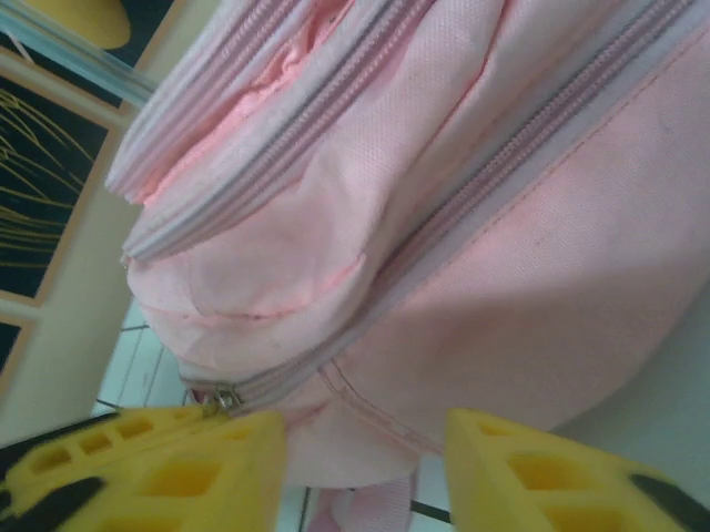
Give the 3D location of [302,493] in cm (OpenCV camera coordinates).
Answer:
(-2.8, 11.8, 23.1)

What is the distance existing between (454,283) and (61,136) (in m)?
0.80

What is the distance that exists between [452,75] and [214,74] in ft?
0.23

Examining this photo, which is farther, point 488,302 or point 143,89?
point 143,89

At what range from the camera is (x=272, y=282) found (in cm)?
12.7

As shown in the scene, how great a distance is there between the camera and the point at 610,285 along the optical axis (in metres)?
0.11

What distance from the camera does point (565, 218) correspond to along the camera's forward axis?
0.344ft

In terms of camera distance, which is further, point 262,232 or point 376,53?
point 262,232

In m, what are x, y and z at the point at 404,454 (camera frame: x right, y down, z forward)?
(0.016, 0.061, 0.144)

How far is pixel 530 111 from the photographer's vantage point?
0.10 m

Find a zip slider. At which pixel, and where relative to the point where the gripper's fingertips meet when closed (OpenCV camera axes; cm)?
(225, 397), offset (-4.7, 1.0, 6.0)

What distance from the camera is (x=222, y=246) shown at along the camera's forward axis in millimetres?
140

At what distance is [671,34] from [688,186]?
0.112 ft

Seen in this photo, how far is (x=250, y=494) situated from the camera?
0.07 m

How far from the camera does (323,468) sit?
149mm

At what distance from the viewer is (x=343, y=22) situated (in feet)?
0.31

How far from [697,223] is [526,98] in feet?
0.18

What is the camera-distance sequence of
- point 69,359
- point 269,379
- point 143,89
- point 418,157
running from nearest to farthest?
point 418,157 → point 269,379 → point 69,359 → point 143,89
